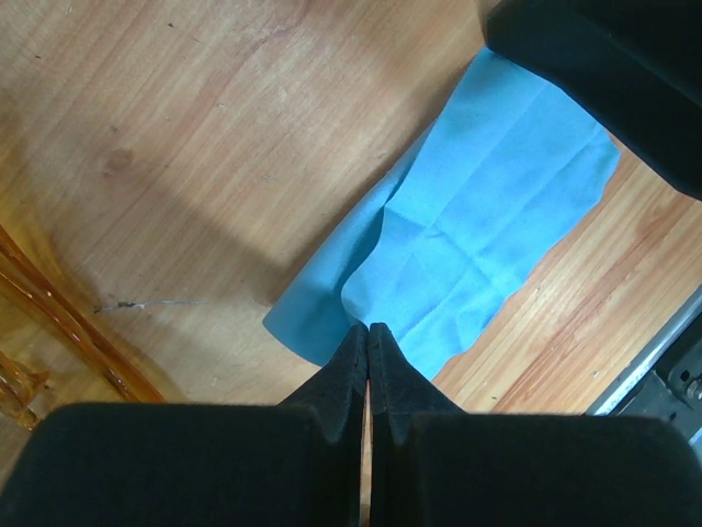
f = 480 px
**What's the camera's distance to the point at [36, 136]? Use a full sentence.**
The point at [36, 136] appears at a camera distance of 117 millimeters.

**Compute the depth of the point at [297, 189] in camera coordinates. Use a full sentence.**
From the viewpoint of this photo, the point at [297, 189] is 146 millimeters away.

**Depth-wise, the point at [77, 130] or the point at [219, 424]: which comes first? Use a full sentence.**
Between the point at [77, 130] and the point at [219, 424], the one more in the foreground is the point at [219, 424].

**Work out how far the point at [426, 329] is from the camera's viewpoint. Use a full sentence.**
From the viewpoint of this photo, the point at [426, 329] is 184 millimeters away.

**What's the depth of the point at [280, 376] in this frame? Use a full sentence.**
From the lens, the point at [280, 376] is about 174 millimeters away.

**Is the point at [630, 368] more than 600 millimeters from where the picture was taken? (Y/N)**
N.

